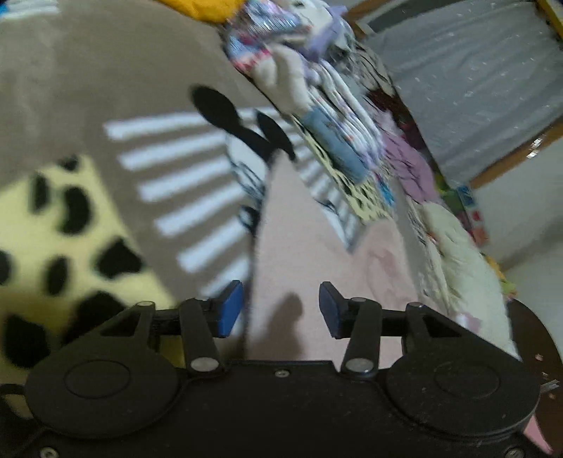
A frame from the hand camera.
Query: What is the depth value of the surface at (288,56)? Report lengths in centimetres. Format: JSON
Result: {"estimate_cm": 30.8}
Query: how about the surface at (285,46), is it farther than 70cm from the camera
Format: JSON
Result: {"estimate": false}
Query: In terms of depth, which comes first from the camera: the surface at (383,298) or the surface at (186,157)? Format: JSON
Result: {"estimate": "surface at (186,157)"}
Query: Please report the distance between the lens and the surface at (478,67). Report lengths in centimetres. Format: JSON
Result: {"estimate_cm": 109.9}
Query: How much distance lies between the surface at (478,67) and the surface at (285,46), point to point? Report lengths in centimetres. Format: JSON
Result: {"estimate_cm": 165.5}
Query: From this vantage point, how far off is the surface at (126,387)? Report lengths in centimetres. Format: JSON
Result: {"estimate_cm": 4.6}
